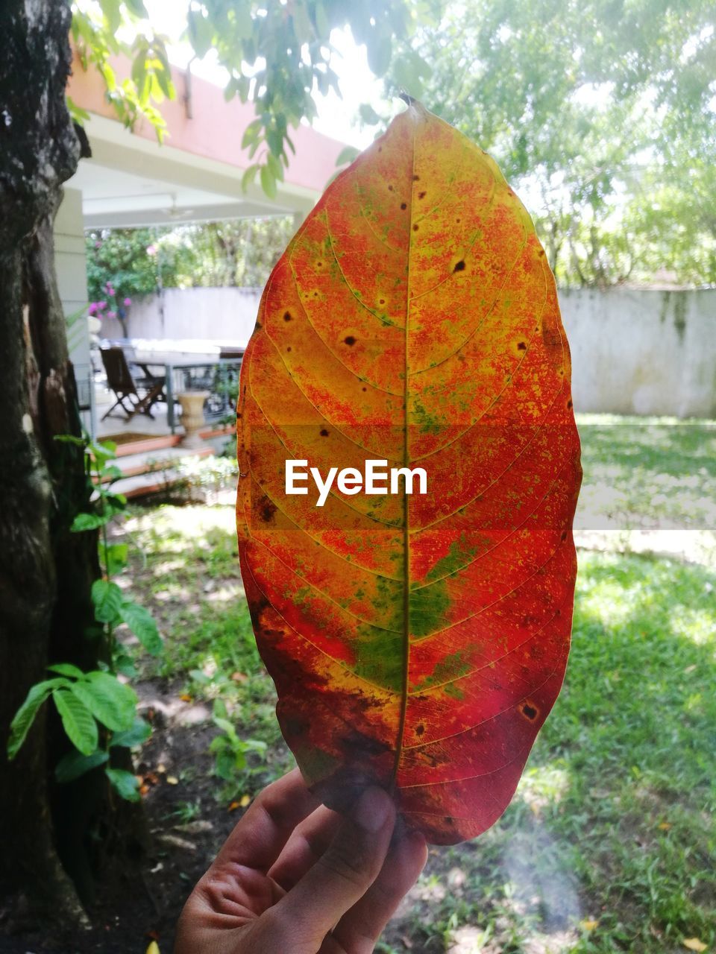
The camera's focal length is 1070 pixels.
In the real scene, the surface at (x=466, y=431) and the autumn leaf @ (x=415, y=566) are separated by 2.0 inches, point to point.
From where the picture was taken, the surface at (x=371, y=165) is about 14.4 inches away.
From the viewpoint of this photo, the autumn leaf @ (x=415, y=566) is 14.5 inches away.
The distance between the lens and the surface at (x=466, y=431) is 14.5 inches.
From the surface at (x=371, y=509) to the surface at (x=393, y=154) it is 4.8 inches.
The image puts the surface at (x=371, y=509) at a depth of 14.5 inches.
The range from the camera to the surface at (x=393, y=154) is 14.4 inches.
